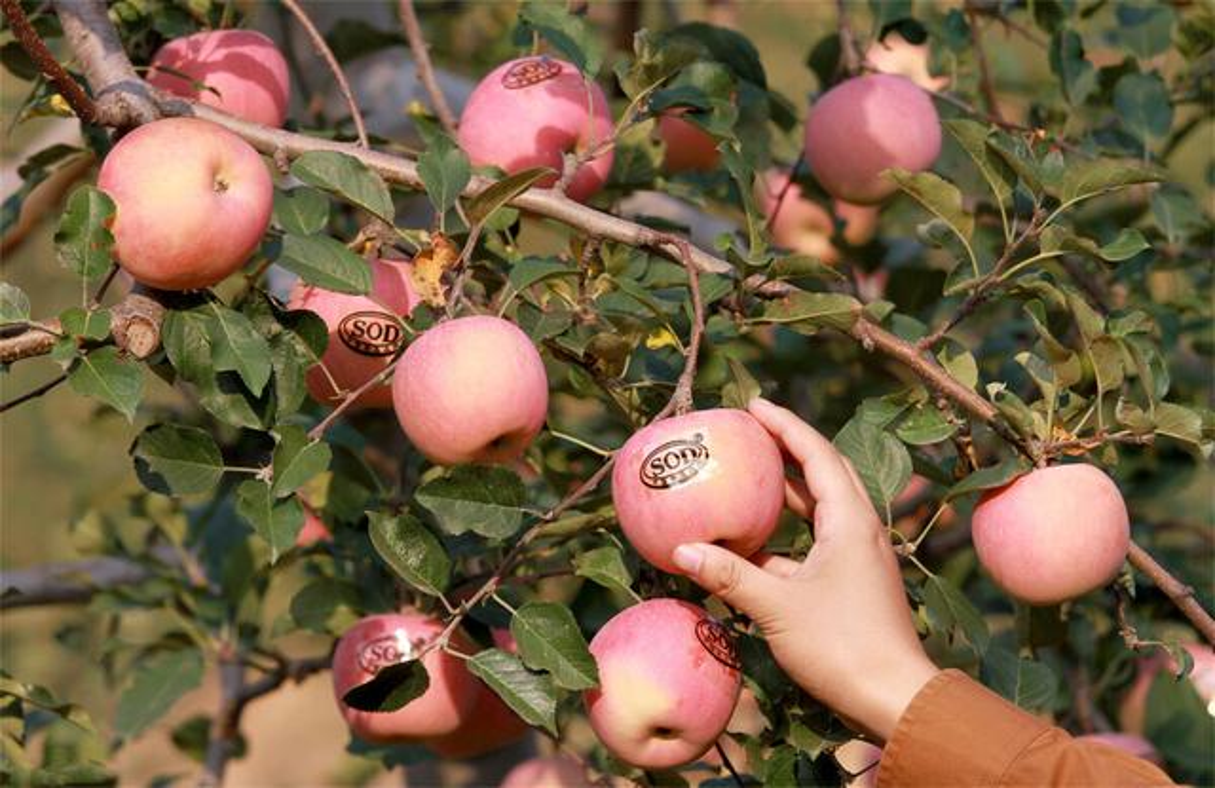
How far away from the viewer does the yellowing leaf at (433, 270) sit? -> 1.27 m
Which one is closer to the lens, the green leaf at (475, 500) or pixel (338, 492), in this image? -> The green leaf at (475, 500)
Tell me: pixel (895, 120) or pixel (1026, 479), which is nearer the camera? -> Pixel (1026, 479)
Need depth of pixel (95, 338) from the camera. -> 1.21 m
